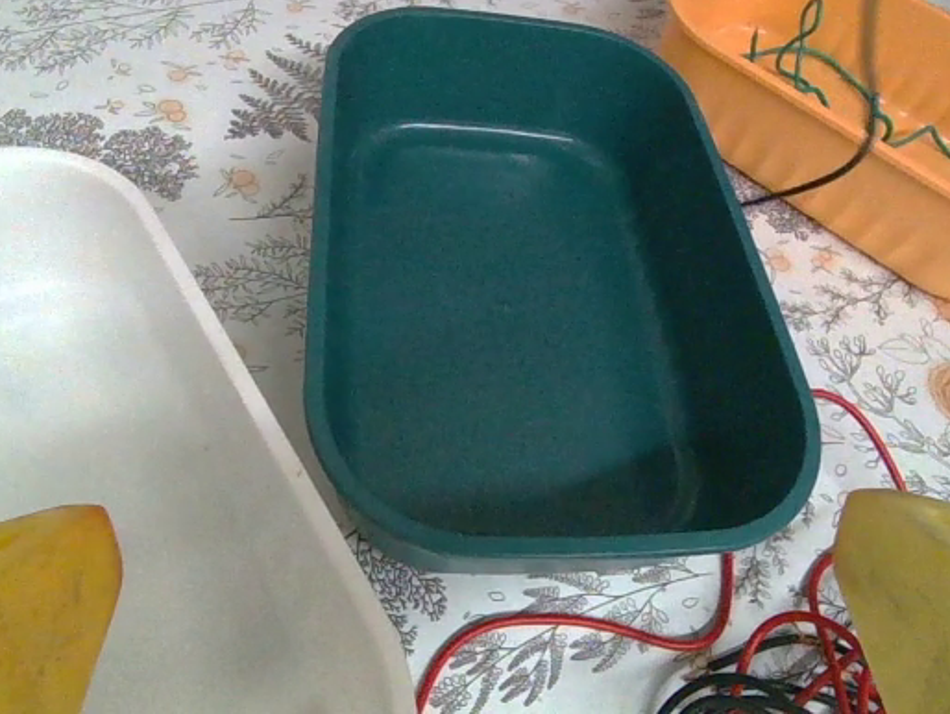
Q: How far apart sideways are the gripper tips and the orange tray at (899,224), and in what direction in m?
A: right 0.210 meters
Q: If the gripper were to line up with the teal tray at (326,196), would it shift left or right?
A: left
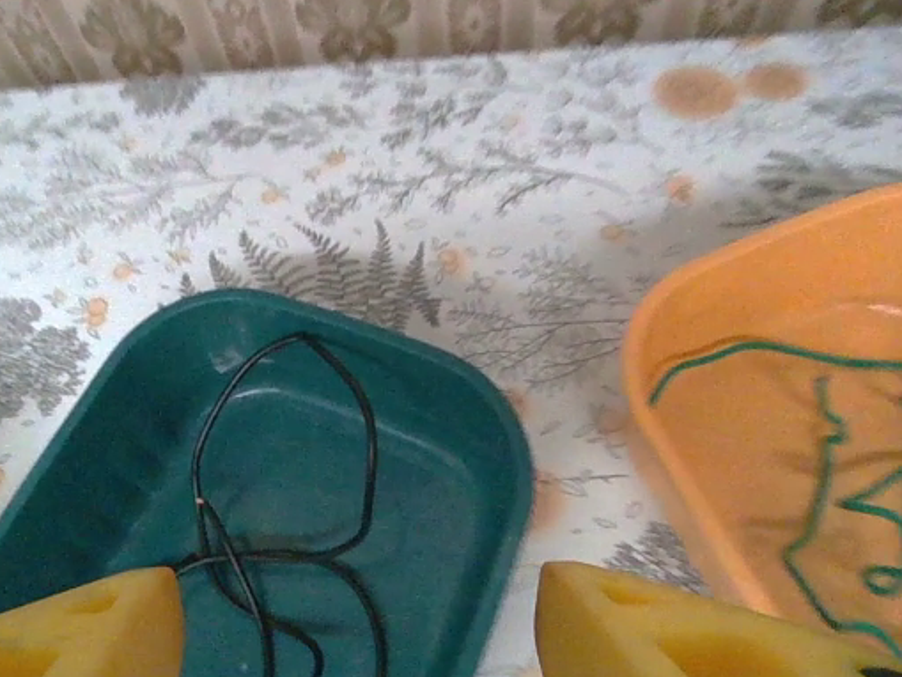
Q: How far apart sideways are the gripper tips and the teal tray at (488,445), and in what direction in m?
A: right 0.049 meters
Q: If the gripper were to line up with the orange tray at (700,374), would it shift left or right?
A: right
